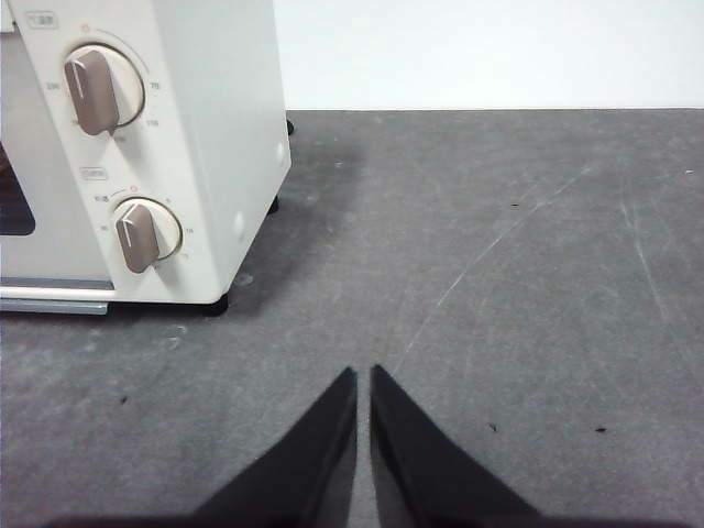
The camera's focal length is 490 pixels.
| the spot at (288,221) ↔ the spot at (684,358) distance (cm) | 30 |
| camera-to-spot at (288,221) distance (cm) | 43 |
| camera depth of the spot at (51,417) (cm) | 26 |
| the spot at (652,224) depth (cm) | 41 |
